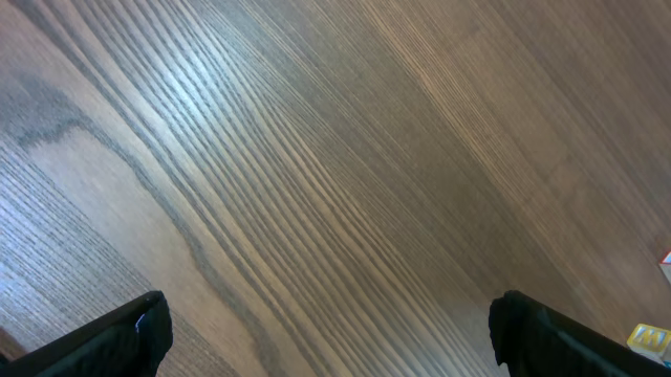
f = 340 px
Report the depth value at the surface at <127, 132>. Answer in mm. 237 millimetres
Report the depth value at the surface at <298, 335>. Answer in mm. 256 millimetres
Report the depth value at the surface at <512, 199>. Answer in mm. 330 millimetres
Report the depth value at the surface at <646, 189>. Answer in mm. 390 millimetres
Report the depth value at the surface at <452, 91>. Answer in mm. 324 millimetres
